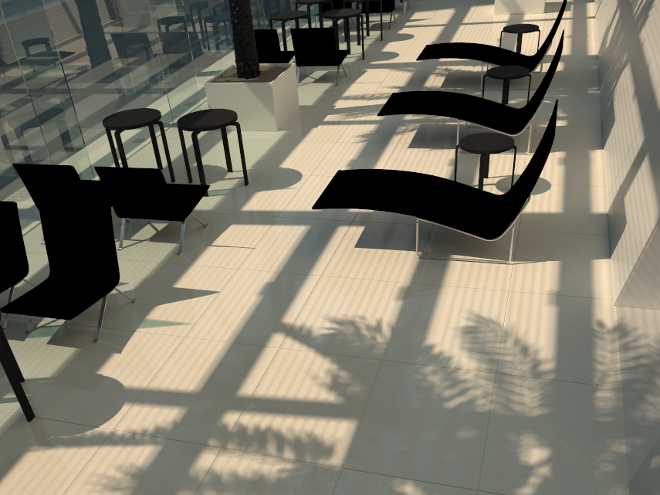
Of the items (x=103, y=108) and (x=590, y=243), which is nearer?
(x=590, y=243)

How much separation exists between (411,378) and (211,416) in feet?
4.73

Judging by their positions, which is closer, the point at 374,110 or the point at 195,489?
the point at 195,489

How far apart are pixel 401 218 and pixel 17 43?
4295mm

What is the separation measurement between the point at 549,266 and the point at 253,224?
2998 millimetres

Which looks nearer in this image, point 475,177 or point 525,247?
point 525,247

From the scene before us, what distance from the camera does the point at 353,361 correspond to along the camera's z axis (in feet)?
16.3

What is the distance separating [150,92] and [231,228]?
11.8ft

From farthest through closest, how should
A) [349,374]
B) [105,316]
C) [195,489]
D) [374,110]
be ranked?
[374,110]
[105,316]
[349,374]
[195,489]

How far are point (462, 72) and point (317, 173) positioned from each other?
14.7ft

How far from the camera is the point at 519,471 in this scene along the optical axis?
3881mm

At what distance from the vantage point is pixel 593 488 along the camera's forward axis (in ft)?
12.2

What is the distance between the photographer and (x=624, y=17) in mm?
10259

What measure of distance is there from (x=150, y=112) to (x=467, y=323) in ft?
16.0

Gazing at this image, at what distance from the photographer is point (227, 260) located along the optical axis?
21.4 feet

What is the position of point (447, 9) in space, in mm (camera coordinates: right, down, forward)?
(2602, -5196, 16357)

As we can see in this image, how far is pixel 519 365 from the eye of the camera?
4.79 meters

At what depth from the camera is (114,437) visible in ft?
14.4

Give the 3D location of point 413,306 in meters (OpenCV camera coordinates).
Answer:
(0.69, 0.48, 5.58)

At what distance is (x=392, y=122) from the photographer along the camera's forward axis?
32.1 feet

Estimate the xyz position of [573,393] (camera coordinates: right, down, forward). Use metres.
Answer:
(1.64, 0.97, 4.48)

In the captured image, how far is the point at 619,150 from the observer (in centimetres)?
731

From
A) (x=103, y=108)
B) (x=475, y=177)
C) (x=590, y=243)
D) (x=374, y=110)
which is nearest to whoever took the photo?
(x=590, y=243)
